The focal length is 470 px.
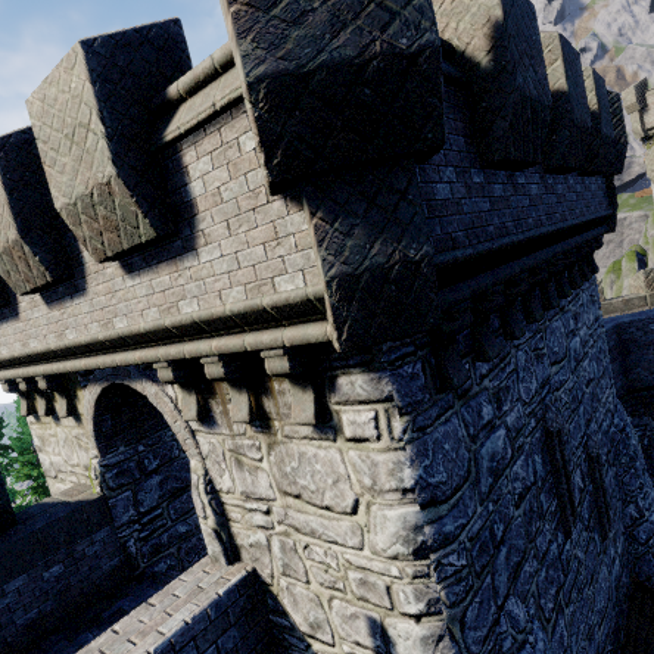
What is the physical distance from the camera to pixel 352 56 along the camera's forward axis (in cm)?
313

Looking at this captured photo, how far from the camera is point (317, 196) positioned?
11.5 feet

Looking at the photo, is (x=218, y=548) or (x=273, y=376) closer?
(x=273, y=376)

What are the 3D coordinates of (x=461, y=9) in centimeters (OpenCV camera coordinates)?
(137, -321, 472)

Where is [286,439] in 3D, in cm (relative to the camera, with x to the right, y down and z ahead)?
(-44, 125, 526)

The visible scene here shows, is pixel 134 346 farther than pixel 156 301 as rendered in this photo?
Yes

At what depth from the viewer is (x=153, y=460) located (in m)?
9.13

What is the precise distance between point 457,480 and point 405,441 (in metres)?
0.93

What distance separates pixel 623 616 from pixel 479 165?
10.4 meters

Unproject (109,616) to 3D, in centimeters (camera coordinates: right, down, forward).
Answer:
(-350, 467, 775)

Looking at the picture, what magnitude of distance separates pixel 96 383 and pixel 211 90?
542cm

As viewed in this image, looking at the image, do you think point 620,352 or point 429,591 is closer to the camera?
point 429,591

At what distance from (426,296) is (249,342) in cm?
181

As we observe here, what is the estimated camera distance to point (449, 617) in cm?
463

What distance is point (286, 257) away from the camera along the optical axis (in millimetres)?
3971

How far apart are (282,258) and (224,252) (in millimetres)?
732

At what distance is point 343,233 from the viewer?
140 inches

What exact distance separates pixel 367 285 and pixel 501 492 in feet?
11.8

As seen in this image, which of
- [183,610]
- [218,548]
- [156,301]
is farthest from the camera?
[218,548]

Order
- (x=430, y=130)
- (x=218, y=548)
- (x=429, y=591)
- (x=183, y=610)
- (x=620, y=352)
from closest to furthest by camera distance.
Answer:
1. (x=430, y=130)
2. (x=429, y=591)
3. (x=183, y=610)
4. (x=218, y=548)
5. (x=620, y=352)

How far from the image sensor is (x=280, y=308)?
4138 mm

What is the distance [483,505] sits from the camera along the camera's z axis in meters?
5.26

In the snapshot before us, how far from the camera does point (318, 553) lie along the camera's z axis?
537cm
